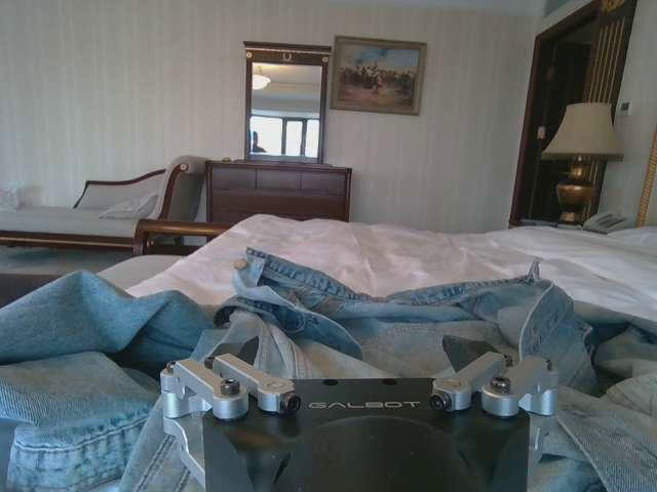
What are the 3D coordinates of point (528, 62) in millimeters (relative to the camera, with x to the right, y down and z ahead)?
(1756, -1676, 3553)

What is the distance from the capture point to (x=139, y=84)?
3.48 metres

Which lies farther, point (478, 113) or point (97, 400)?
point (478, 113)

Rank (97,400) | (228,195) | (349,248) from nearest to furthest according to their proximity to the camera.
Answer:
1. (97,400)
2. (349,248)
3. (228,195)

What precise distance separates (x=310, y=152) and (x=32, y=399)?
11.526 ft

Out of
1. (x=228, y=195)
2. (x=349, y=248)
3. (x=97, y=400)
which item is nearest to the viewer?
(x=97, y=400)

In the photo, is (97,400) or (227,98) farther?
(227,98)

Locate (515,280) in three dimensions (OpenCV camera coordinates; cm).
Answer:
(29.6, 4.7, 64.1)

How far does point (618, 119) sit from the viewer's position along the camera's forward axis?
2458 mm

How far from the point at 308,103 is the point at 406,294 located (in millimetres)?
3210

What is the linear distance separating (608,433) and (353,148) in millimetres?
3520

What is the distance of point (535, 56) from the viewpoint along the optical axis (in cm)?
345.8

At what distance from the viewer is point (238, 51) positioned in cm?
346.0

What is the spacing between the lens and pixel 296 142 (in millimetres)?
3607

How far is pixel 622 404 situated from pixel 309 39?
145.40 inches

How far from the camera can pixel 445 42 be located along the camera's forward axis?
3.50 meters

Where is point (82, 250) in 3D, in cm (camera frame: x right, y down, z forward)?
(-211.5, -0.4, 344.5)

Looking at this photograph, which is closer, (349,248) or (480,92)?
(349,248)

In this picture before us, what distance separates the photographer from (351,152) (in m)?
3.66

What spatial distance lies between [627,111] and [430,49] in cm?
170.5

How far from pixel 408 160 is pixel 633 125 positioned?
1721 millimetres

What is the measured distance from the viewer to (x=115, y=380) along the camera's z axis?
307mm

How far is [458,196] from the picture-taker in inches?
147.98
